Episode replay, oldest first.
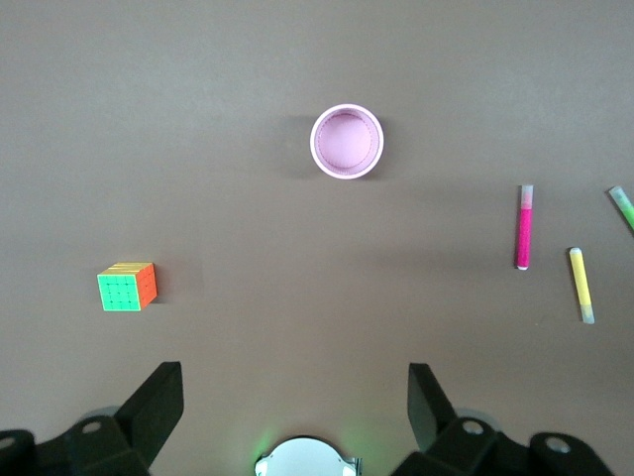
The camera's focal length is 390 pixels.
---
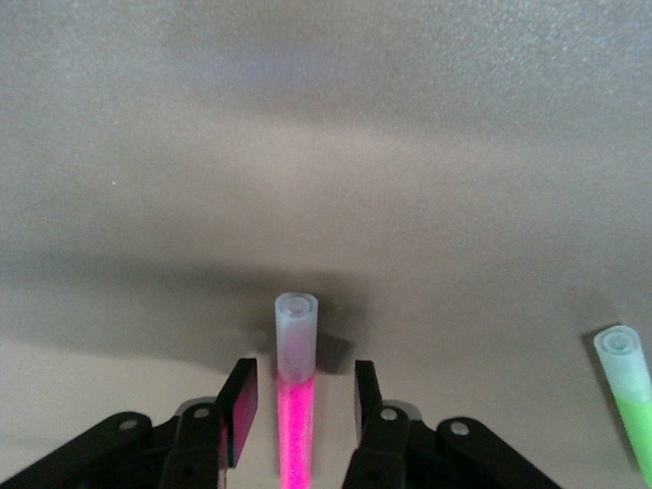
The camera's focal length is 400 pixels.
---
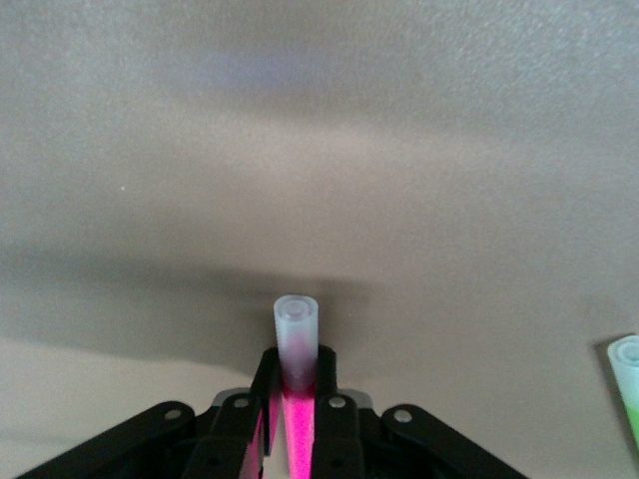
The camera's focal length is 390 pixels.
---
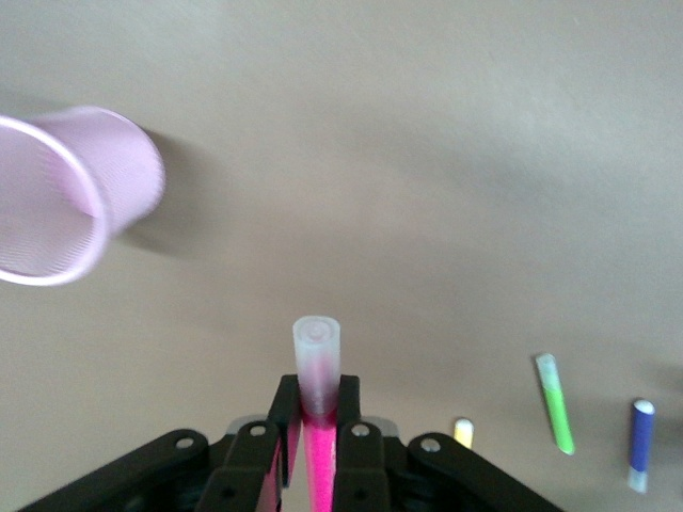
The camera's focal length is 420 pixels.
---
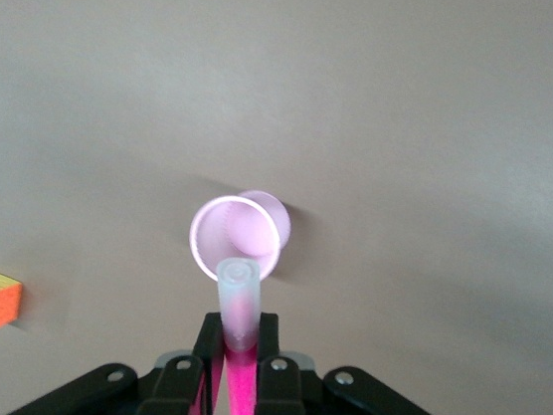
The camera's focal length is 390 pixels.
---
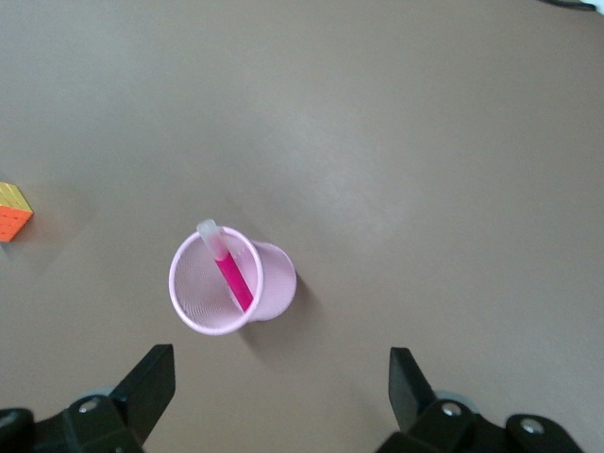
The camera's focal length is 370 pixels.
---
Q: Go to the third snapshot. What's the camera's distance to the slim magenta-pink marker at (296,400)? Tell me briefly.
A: About 0.154 m from the camera.
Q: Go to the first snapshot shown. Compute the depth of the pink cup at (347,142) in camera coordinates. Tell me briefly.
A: Its depth is about 0.555 m.
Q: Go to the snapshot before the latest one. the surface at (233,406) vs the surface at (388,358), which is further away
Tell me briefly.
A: The more distant is the surface at (388,358).
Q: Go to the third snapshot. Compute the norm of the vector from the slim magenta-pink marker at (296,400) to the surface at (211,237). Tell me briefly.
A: 0.075 m or so.
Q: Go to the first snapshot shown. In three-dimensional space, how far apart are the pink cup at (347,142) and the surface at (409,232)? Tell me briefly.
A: Close to 0.167 m.
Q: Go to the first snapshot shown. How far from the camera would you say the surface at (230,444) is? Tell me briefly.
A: The depth is 0.715 m.
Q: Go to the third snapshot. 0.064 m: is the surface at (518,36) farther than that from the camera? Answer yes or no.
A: Yes.
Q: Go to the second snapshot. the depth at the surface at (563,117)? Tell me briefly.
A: Estimated at 0.110 m.
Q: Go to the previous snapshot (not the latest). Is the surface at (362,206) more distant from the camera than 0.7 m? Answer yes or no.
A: No.
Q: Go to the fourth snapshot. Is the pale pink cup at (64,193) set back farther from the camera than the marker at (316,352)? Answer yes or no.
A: Yes.
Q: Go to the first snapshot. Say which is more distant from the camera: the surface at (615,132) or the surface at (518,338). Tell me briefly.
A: Looks like the surface at (518,338).
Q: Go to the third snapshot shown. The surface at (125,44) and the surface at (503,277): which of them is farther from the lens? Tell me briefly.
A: The surface at (503,277) is more distant.
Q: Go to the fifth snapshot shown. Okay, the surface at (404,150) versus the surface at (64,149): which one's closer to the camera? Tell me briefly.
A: I'd say the surface at (404,150).
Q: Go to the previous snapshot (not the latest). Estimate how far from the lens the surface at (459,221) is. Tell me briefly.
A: I'd say 0.421 m.
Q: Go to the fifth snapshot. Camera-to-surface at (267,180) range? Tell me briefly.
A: Around 0.453 m.
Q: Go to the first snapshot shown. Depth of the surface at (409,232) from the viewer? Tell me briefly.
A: It's 0.592 m away.
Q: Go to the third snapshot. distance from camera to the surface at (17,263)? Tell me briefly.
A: I'd estimate 0.130 m.
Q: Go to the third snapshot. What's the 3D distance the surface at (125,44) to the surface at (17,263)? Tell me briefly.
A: It comes to 0.086 m.
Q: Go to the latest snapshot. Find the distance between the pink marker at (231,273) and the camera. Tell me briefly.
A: That's 0.327 m.
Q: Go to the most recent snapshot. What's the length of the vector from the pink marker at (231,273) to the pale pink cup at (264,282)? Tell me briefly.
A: My estimate is 0.048 m.
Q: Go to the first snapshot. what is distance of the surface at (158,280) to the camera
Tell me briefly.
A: 0.630 m, roughly.
